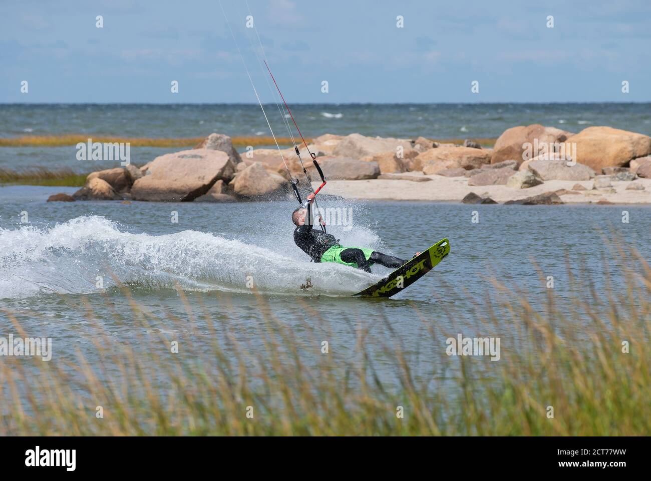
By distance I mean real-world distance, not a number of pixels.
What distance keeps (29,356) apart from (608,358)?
6213 mm

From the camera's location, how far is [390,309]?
12.7 meters

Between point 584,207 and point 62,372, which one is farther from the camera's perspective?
point 584,207

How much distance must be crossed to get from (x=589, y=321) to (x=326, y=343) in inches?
139

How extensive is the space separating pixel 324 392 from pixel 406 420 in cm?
96

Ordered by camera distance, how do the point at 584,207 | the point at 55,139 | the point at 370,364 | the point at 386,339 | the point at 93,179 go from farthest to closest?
1. the point at 55,139
2. the point at 93,179
3. the point at 584,207
4. the point at 386,339
5. the point at 370,364

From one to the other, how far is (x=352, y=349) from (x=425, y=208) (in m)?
18.6

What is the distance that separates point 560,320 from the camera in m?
11.6

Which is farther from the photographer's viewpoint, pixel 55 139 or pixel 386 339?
pixel 55 139

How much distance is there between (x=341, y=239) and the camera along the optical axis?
1789cm

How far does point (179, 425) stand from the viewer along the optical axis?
22.5 ft

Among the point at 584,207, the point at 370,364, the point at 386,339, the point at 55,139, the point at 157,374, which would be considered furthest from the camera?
the point at 55,139

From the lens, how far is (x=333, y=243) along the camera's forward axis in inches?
564

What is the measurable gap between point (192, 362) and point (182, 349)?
0.69m

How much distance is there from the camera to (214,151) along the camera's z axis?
106 ft

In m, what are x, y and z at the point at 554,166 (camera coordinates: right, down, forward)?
(8.32, -2.67, 32.03)

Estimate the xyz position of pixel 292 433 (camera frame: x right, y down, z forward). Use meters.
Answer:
(-0.24, 1.40, 6.41)

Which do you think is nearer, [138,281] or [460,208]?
[138,281]

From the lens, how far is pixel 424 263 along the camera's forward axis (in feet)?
43.7

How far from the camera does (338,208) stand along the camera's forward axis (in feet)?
85.1

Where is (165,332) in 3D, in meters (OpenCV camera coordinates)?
(-2.04, 1.17, 11.26)

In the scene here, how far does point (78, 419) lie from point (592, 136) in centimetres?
3168

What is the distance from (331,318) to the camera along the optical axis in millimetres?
12023
